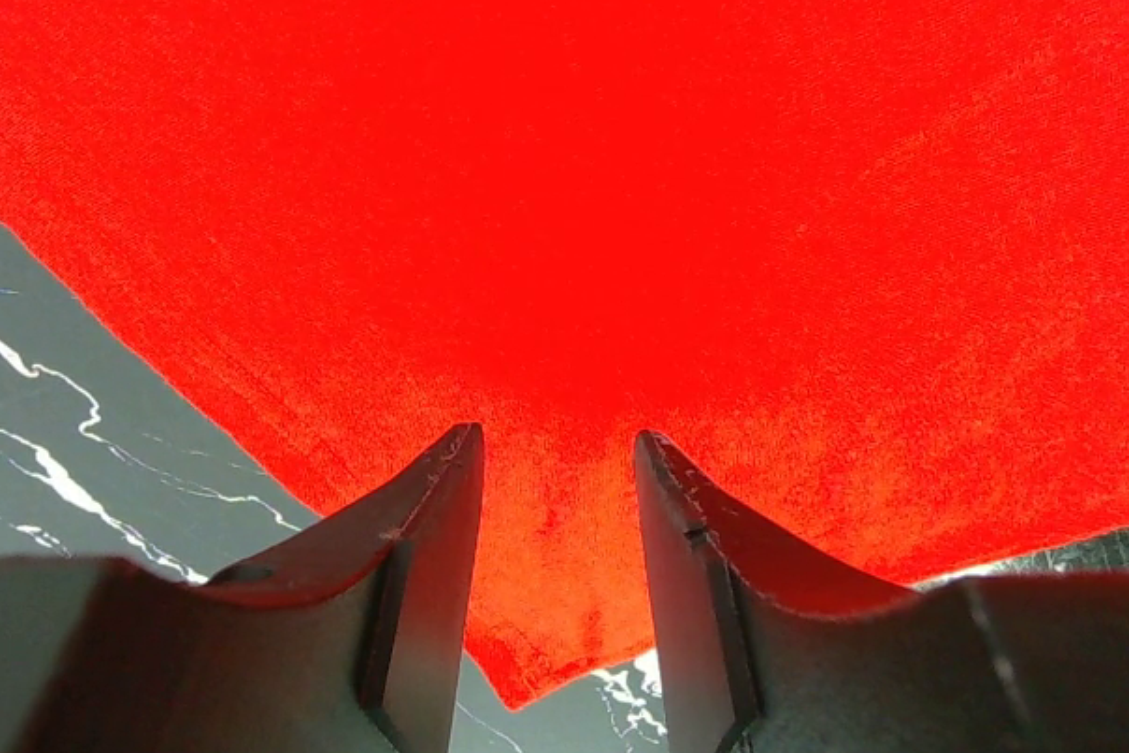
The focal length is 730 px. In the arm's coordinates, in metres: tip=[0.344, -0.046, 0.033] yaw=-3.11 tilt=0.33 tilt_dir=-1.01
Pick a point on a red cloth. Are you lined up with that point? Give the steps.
Red cloth: pixel (778, 184)
Going straight down, the gripper lands at: (576, 384)
Gap right in the image ≈ 0.037 m
Gap up in the image ≈ 0.052 m
Image right, in the arm's axes = (cos(yaw), sin(yaw)) = (cos(-3.11), sin(-3.11)) = (-1.000, -0.032)
Image up, in the arm's axes = (-sin(yaw), cos(yaw)) = (0.032, -1.000)
Move = gap right × image right + gap up × image up = 0.037 × (-1.000, -0.032) + 0.052 × (0.032, -1.000) = (-0.035, -0.053) m
Target = tip + move = (0.344, -0.046) + (-0.035, -0.053) = (0.309, -0.099) m
Distance to move = √((-0.035)² + (-0.053)²) = 0.064 m
Lined up (within 0.02 m)? 0.064 ≥ 0.02, so no
